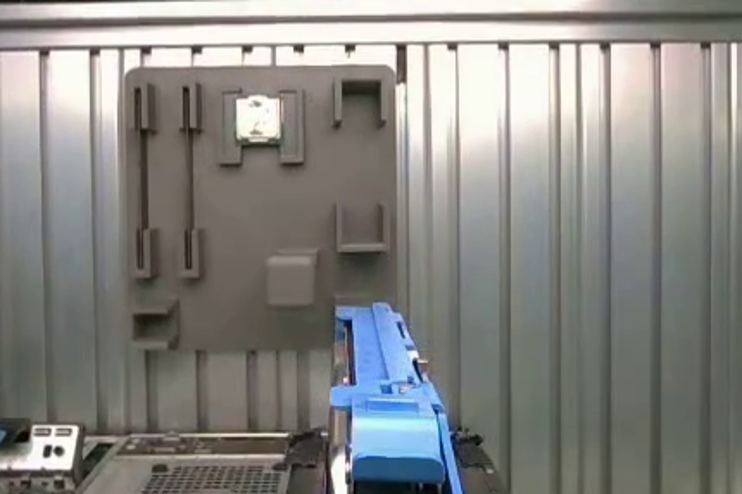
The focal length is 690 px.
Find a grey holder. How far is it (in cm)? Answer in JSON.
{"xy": [259, 170], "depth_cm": 52.4}
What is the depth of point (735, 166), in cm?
53.2
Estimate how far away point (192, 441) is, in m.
0.51
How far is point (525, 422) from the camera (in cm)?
53.5
